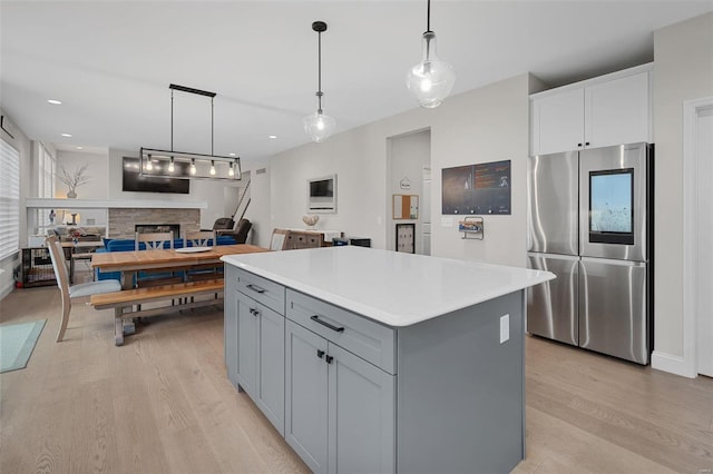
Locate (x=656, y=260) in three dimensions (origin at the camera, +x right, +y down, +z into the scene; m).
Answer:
(2.30, 0.18, 2.70)

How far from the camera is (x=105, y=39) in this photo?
284 cm

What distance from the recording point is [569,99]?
320 cm

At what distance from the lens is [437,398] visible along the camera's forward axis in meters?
1.23

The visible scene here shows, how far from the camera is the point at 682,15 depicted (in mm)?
2486

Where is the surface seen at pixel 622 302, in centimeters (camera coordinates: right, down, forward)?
(213, 52, 283)

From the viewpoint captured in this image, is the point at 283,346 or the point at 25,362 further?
the point at 25,362

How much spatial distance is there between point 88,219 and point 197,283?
20.3 ft

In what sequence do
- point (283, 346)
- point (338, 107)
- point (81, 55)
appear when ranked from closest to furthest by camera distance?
point (283, 346) → point (81, 55) → point (338, 107)

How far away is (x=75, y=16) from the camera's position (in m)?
2.51

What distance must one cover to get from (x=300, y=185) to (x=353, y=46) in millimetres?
4378

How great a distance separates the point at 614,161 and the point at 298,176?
5.52 meters

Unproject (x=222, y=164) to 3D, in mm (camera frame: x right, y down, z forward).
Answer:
(-1735, -943, 4555)

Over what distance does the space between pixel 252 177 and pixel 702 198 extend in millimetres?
8925

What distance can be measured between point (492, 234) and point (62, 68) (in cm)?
458

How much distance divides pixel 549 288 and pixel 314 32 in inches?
119

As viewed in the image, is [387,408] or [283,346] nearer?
[387,408]

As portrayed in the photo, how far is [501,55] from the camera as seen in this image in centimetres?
311

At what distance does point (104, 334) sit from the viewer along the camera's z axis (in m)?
3.48

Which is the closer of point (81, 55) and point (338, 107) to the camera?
point (81, 55)

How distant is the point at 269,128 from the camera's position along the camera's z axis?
18.9 feet

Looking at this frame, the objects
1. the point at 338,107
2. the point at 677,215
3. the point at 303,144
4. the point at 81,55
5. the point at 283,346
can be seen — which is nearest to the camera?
the point at 283,346

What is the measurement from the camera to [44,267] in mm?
5715
